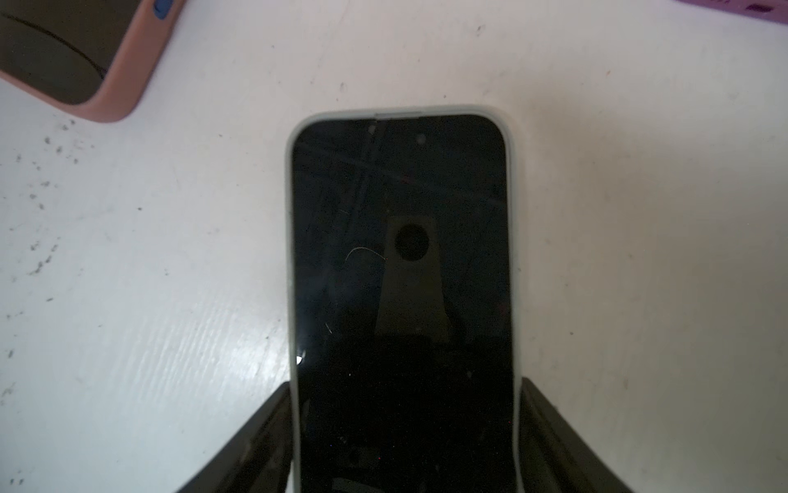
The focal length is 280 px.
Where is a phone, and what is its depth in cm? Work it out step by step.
Location: (403, 385)
Edge pixels: (290, 302), (511, 299)
Size in pixels = sqrt((511 - 290)^2 + (302 - 299)^2) = 221 px
Physical size: about 7.4 cm
Depth = focal length * physical size / size in pixels = 280 * 7.4 / 221 = 9.4 cm
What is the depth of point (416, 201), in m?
0.092
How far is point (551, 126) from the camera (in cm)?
10.1
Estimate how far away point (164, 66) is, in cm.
10.3
